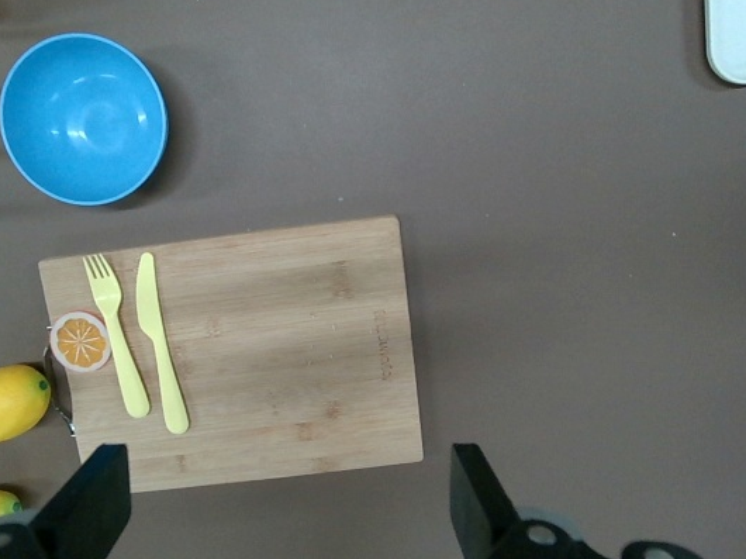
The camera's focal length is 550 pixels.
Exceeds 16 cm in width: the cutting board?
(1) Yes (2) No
1

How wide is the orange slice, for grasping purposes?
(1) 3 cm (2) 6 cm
2

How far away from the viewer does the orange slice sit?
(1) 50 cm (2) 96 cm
1

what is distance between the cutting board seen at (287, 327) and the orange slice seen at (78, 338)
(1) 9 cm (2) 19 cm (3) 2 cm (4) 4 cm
2

